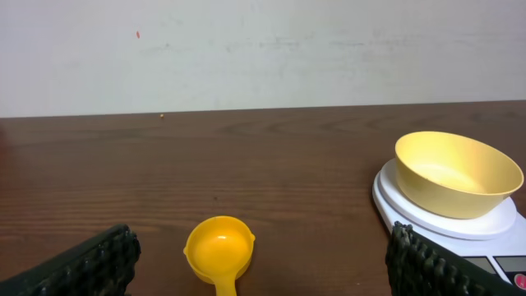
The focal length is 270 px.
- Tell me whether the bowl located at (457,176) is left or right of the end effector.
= right
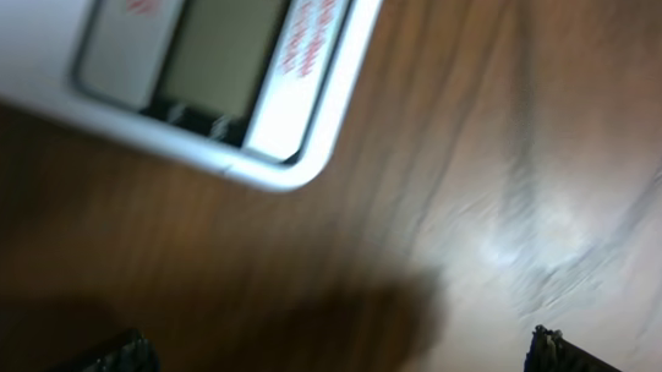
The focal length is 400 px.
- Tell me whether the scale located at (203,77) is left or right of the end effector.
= left
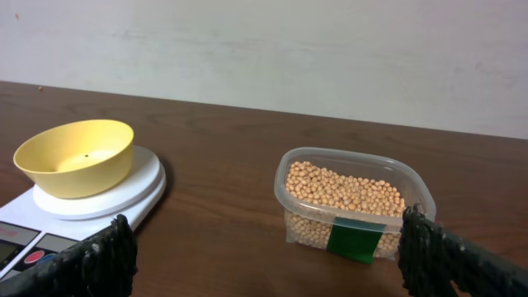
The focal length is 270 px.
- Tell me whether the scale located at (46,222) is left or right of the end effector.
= left
